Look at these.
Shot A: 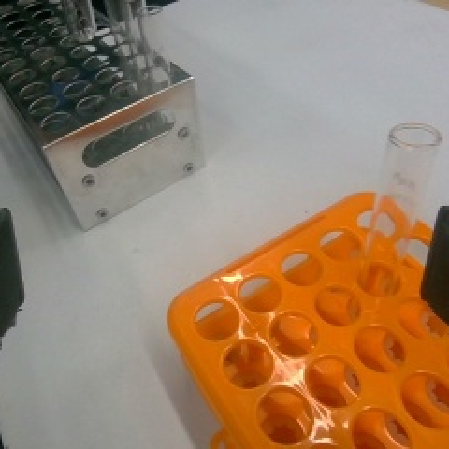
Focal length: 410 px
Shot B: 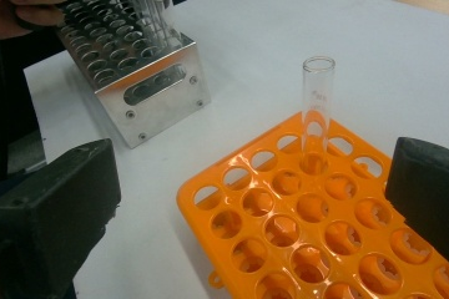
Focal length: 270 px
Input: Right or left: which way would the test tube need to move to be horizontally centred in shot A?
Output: left
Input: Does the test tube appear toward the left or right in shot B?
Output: right
